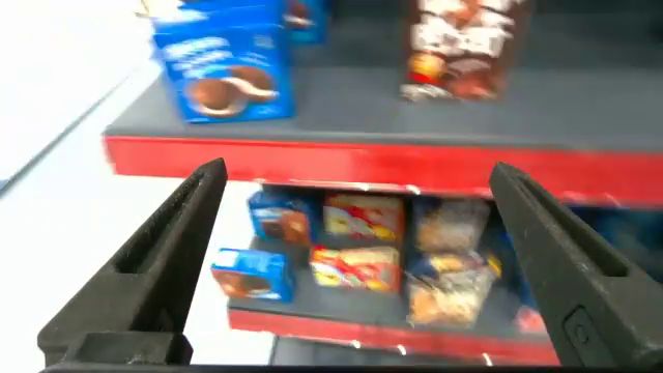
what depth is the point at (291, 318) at 628 mm
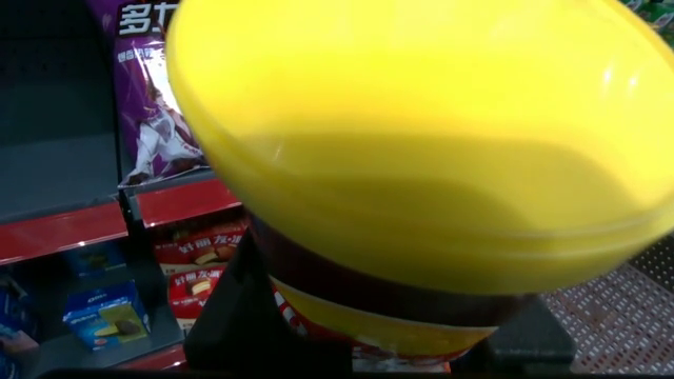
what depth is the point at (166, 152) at 385 mm
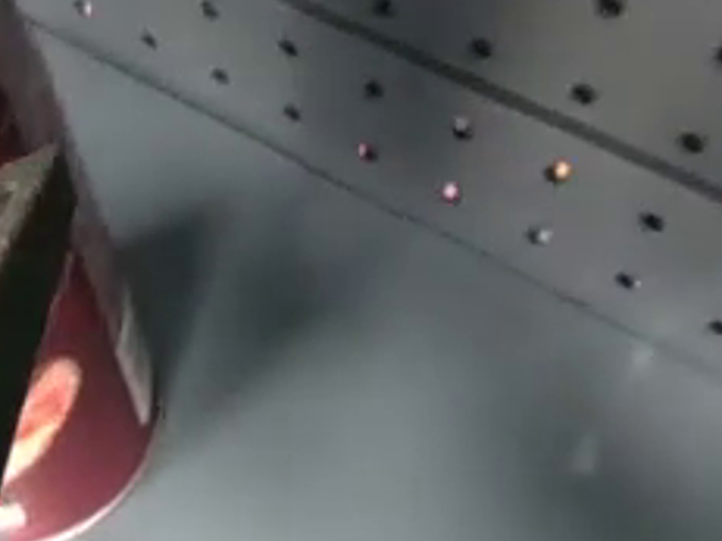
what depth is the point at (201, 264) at 288 mm
